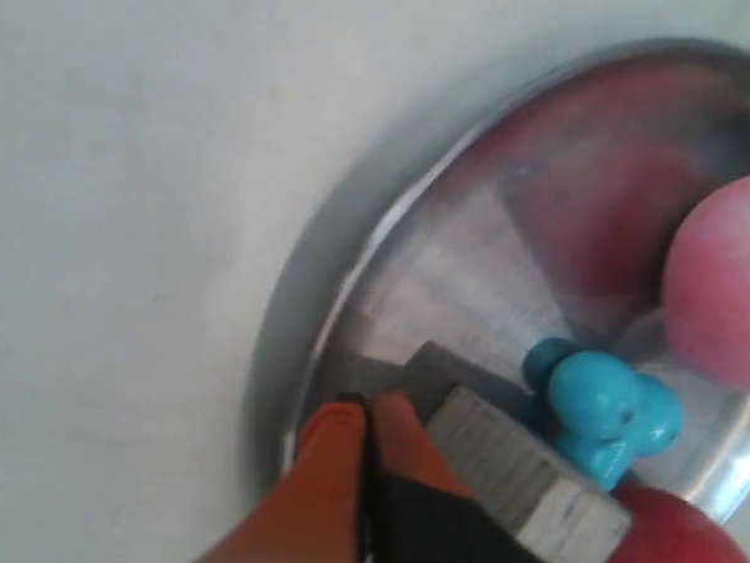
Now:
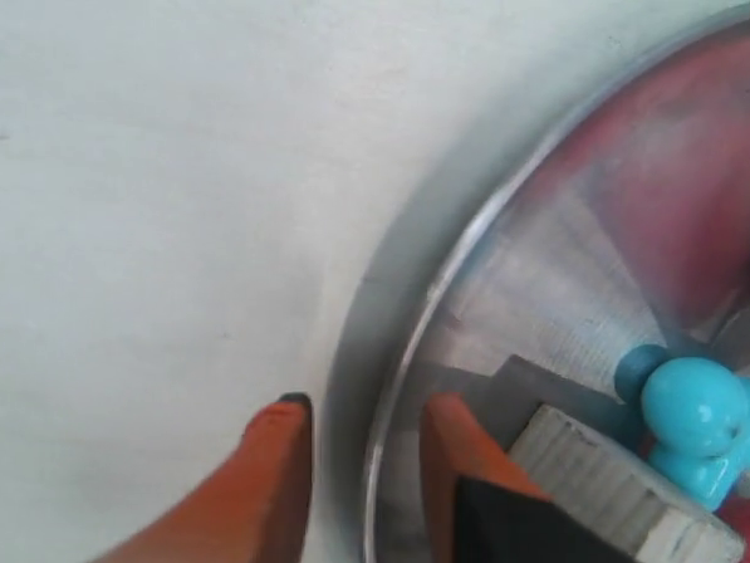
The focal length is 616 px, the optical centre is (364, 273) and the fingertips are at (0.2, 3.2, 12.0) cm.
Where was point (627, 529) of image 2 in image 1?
[523, 493]
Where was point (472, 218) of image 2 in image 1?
[387, 209]
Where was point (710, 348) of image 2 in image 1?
[611, 345]
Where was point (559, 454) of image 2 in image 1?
[470, 427]
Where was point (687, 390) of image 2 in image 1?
[589, 381]
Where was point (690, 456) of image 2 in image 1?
[589, 439]
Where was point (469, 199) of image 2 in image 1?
[387, 192]
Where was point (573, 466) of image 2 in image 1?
[481, 439]
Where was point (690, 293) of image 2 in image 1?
[594, 294]
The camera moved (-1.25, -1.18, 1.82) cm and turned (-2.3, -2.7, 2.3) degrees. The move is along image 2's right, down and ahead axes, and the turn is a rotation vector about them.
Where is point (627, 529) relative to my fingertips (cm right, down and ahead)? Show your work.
Same point in image 1: (523, 493)
Lens distortion: small
With the camera's turn undone = (523, 493) rotated by (2.3, 2.7, -2.3) degrees = (560, 461)
Parallax in y = 461 - 529 = -68 px
Pixels from centre = 461 - 273 = 188 px
Depth = (focal length · move down - pixels from centre · move ahead) / parallax = (616 · (-1.18) - 188 · 1.82) / (-68) = (-726.88 - 342.16) / (-68) = -1069.04 / (-68) = 15.7 cm
Right of the camera ≈ 6.6 cm
Down from the camera ≈ 6.4 cm
Offset = (right, down, depth) - fingertips = (6.6, 6.4, 15.7) - (0.2, 3.2, 12.0) = (6.4, 3.2, 3.7) cm
Between the fingers? no
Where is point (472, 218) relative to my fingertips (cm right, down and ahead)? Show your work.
Same point in image 1: (387, 209)
Lens distortion: small
With the camera's turn undone = (387, 209) rotated by (2.3, 2.7, -2.3) degrees = (413, 182)
Parallax in x = 413 - 472 = -59 px
Pixels from centre = 413 - 364 = 49 px
Depth = (focal length · move right - pixels from centre · move ahead) / parallax = (616 · (-1.25) - 49 · 1.82) / (-59) = (-770 - 89.18) / (-59) = -859.18 / (-59) = 14.6 cm
Right of the camera = (x - centre x) · depth / focal length = (472 - 364) · 14.6 / 616 = 2.6 cm
Down from the camera = (y - centre y) · depth / focal length = (218 - 273) · 14.6 / 616 = -1.3 cm
Offset = (right, down, depth) - fingertips = (2.6, -1.3, 14.6) - (0.2, 3.2, 12.0) = (2.4, -4.5, 2.6) cm
Between the fingers? no
